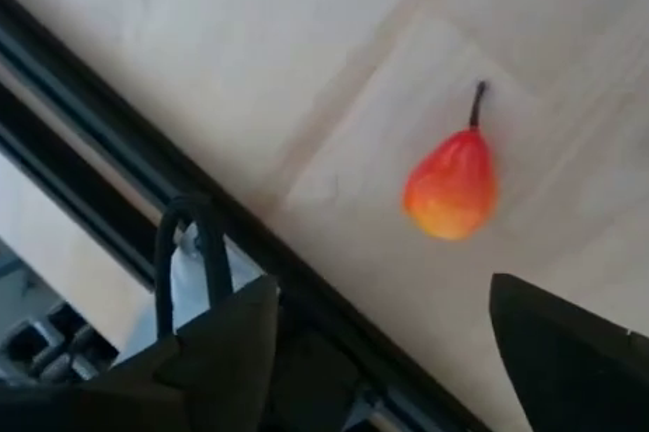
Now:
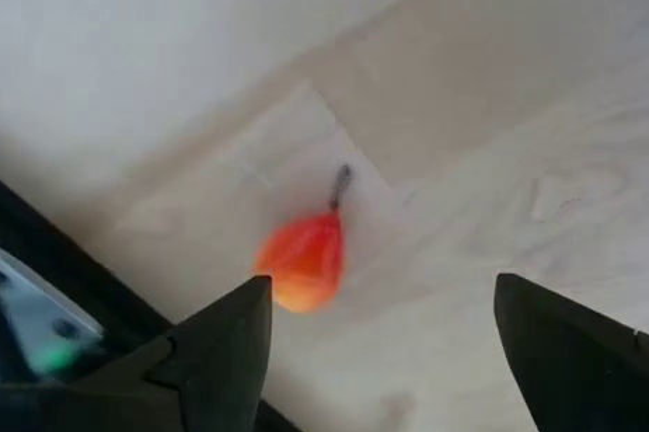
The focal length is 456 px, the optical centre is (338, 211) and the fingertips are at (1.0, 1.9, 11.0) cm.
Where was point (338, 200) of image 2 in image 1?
[478, 119]
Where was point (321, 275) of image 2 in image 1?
[470, 197]
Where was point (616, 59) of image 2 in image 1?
out of view
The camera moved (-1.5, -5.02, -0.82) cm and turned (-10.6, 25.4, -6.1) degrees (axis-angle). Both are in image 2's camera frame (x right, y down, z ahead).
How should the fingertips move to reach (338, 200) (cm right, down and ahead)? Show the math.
Match in image 1: (478, 119)
Lens distortion: small
With the camera's turn undone = (478, 119) rotated by (10.6, -25.4, 6.1) degrees = (287, 36)
Disparity in y = 36 - 200 = -164 px
Pixels from centre = 36 - 211 = -175 px
Depth = (focal length · move down - pixels from centre · move ahead) / disparity = (456 · (-5.02) - (-175) · (-0.82)) / (-164) = (-2289.12 - 143.5) / (-164) = -2432.62 / (-164) = 14.8 cm
Right of the camera = (x - centre x) · depth / focal length = (338 - 338) · 14.8 / 456 = 0.0 cm
Down from the camera = (y - centre y) · depth / focal length = (200 - 211) · 14.8 / 456 = -0.4 cm
From the fingertips = (right, down, depth) - fingertips = (0.0, -0.4, 14.8) - (1.0, 1.9, 11.0) = (-1.0, -2.3, 3.8) cm
Would closing now pinch that exact spot? no
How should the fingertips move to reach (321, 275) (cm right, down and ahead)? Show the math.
Match in image 1: (470, 197)
Lens distortion: small
With the camera's turn undone = (470, 197) rotated by (10.6, -25.4, 6.1) degrees = (269, 115)
Disparity in y = 115 - 275 = -160 px
Pixels from centre = 115 - 211 = -96 px
Depth = (focal length · move down - pixels from centre · move ahead) / disparity = (456 · (-5.02) - (-96) · (-0.82)) / (-160) = (-2289.12 - 78.72) / (-160) = -2367.84 / (-160) = 14.8 cm
Right of the camera = (x - centre x) · depth / focal length = (321 - 338) · 14.8 / 456 = -0.6 cm
Down from the camera = (y - centre y) · depth / focal length = (275 - 211) · 14.8 / 456 = 2.1 cm
From the fingertips = (right, down, depth) - fingertips = (-0.6, 2.1, 14.8) - (1.0, 1.9, 11.0) = (-1.6, 0.2, 3.8) cm
Would closing now pinch that exact spot? no
